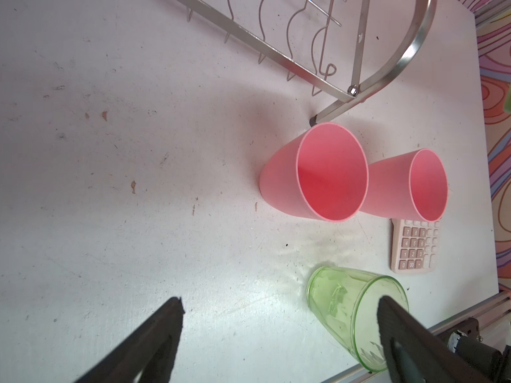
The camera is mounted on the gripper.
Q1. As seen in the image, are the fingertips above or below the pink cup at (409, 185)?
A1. below

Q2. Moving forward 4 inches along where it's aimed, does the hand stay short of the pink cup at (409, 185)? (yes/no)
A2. yes

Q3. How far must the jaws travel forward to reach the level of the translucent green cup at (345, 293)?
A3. 8.9 centimeters

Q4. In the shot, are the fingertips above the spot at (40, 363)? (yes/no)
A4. yes

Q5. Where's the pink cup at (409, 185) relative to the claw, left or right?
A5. right

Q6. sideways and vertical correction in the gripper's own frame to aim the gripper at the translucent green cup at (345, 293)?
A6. right 6.9 centimeters and down 10.0 centimeters

